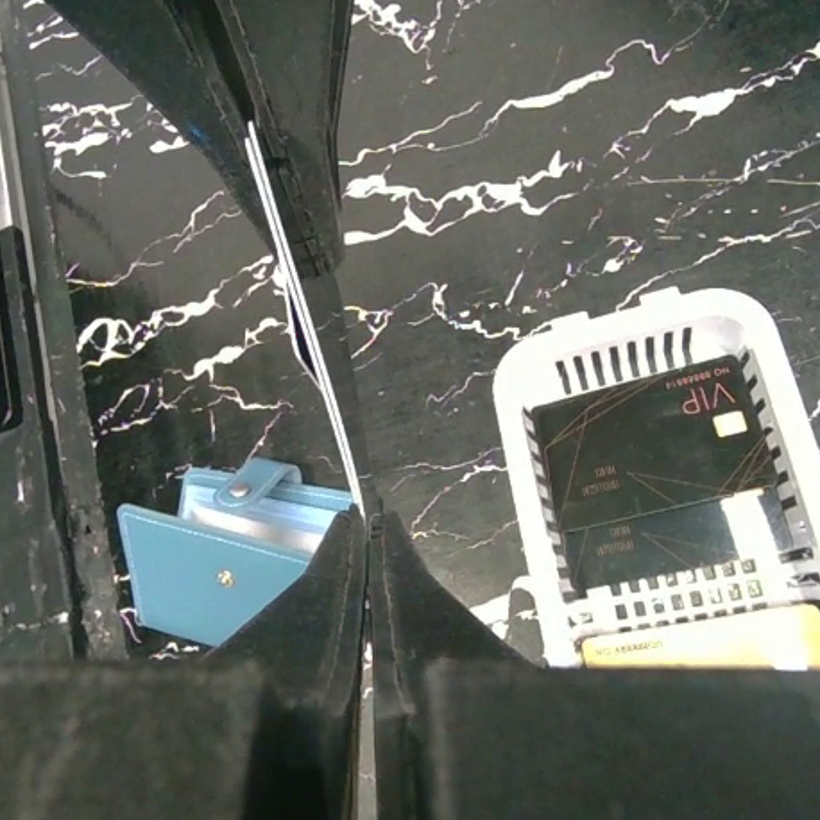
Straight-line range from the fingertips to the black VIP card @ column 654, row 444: 0.202 m.
